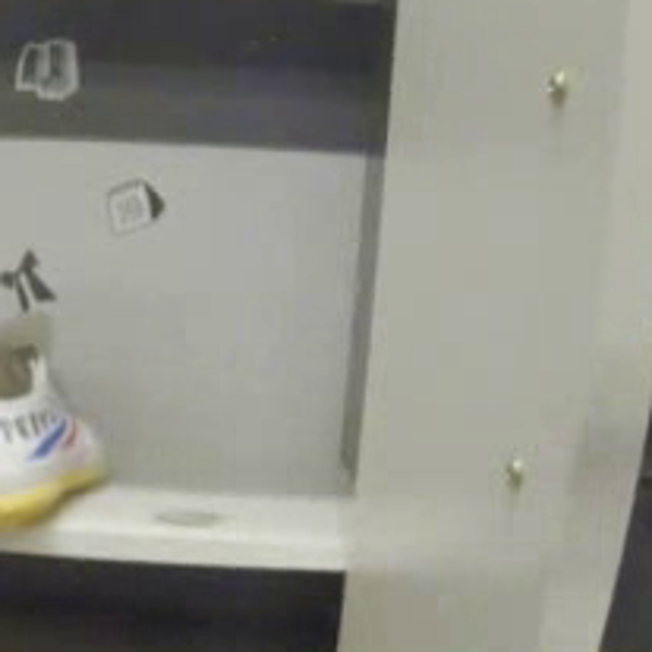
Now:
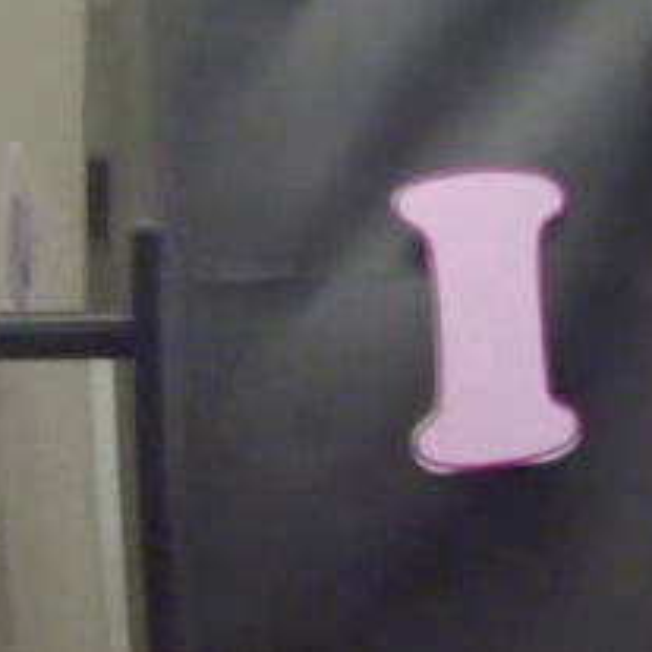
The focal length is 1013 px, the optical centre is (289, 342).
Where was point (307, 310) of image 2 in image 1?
hidden
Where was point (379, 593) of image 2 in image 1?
hidden
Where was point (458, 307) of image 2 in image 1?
hidden
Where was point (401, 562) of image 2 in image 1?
hidden
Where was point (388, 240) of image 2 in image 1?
hidden
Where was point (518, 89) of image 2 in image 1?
out of view
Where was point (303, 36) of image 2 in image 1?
out of view
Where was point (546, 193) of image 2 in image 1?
out of view
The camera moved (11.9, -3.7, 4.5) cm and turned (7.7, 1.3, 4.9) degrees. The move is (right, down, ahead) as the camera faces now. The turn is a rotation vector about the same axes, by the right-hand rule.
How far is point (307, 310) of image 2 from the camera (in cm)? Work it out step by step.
In image 1: hidden, so can't triangulate
Estimated depth ≈ 94.4 cm
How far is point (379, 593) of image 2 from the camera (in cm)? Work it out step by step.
In image 1: hidden, so can't triangulate
Estimated depth ≈ 95.9 cm
